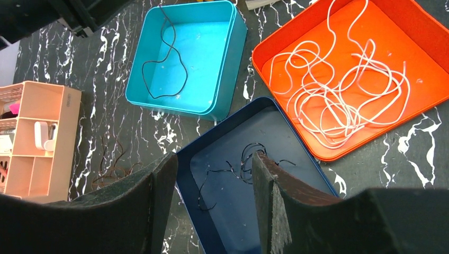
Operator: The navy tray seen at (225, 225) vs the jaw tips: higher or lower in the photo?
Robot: lower
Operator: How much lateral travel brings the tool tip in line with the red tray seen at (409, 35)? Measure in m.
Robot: right: 0.25 m
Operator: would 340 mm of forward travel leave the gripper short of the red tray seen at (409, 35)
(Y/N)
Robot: N
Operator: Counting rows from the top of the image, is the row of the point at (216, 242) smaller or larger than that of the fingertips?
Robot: larger
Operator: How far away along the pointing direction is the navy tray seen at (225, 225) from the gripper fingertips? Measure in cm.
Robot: 3 cm
